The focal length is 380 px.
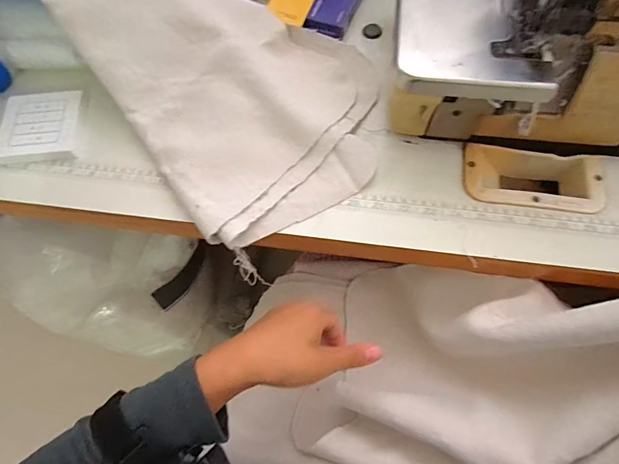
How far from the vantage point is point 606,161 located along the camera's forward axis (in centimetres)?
38.1

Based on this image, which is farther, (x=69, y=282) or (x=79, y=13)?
(x=69, y=282)

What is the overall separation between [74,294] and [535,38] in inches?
29.25

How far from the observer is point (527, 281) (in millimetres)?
376

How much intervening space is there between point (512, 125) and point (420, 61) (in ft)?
0.40

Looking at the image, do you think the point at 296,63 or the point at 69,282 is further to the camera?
the point at 69,282

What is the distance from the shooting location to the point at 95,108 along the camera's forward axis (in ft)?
1.48

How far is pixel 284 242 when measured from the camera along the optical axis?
384 millimetres

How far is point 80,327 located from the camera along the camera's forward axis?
29.17 inches

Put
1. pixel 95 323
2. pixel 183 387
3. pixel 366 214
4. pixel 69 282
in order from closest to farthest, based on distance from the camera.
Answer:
pixel 183 387 < pixel 366 214 < pixel 69 282 < pixel 95 323

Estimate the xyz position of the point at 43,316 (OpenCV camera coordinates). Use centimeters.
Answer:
(-47.9, 15.3, 69.6)

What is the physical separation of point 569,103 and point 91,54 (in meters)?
0.47

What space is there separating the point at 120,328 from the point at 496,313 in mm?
738

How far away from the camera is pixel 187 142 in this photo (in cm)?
39.9

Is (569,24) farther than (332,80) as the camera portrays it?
No

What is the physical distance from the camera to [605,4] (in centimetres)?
28.9

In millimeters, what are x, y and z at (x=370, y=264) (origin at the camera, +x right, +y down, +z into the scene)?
(82, 43, 501)

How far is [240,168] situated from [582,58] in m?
0.33

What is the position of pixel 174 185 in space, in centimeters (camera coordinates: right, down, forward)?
(-13.6, -4.7, 38.6)

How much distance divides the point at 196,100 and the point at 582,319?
409 millimetres

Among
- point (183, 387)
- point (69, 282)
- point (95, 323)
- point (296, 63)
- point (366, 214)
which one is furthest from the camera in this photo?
point (95, 323)

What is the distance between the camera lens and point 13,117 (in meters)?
0.43

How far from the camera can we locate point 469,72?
314 millimetres
